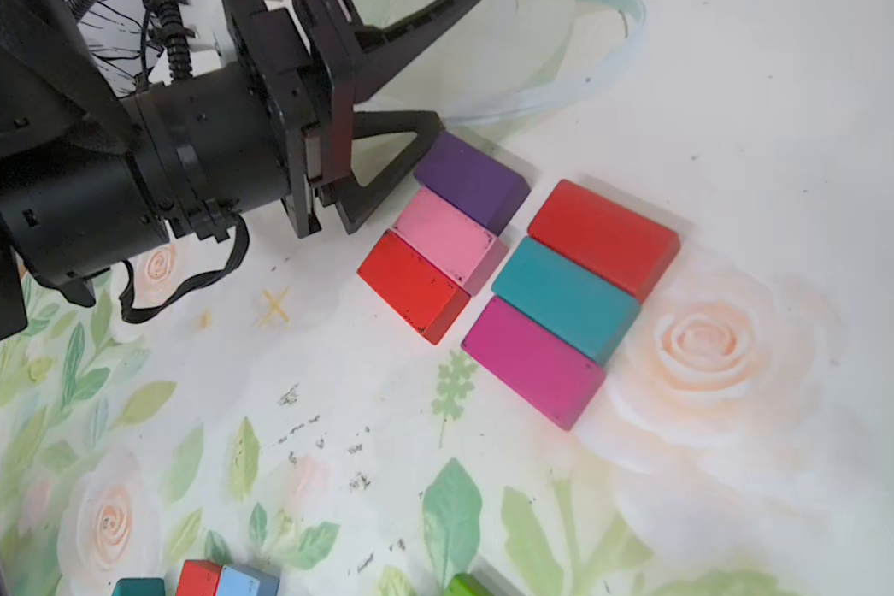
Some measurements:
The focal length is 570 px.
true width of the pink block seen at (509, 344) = 28 millimetres.
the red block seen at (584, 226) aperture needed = 30 millimetres.
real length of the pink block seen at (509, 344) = 60 millimetres.
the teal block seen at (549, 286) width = 30 millimetres.
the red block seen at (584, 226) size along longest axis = 61 millimetres.
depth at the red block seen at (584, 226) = 258 millimetres.
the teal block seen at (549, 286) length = 62 millimetres.
